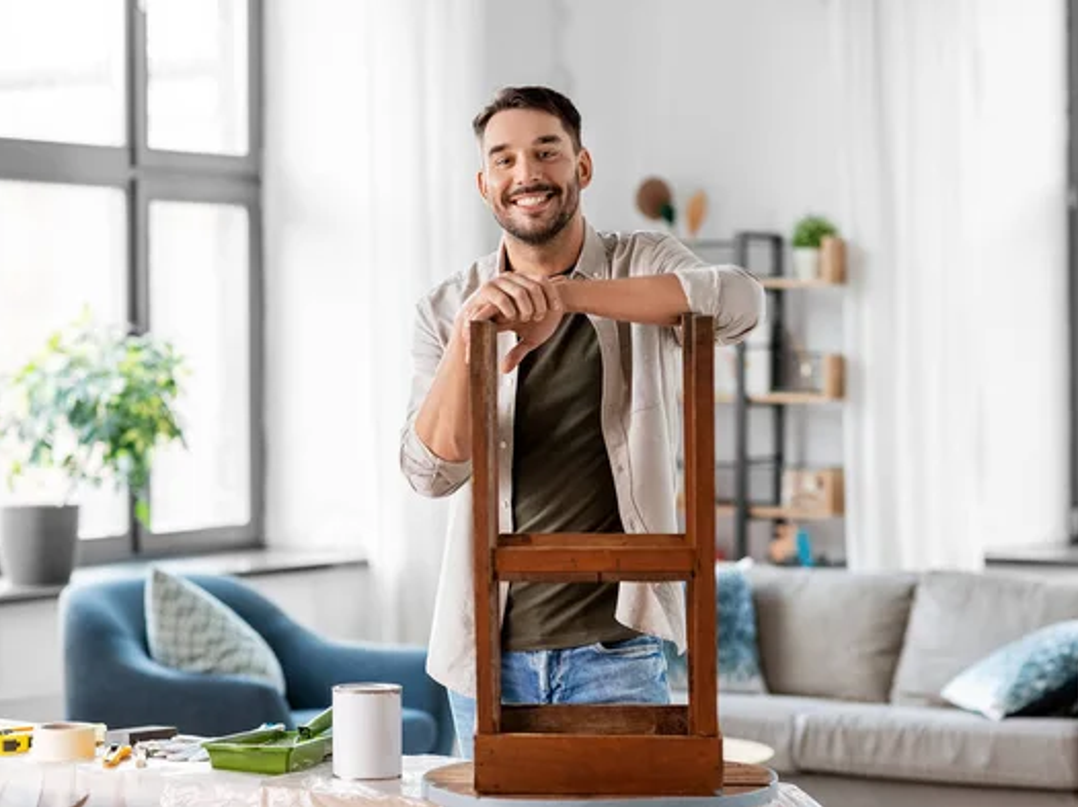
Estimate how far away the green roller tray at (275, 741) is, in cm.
287.5
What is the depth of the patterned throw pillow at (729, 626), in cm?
598.8
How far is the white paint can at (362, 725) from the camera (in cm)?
277.3
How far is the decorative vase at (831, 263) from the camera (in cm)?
688.7
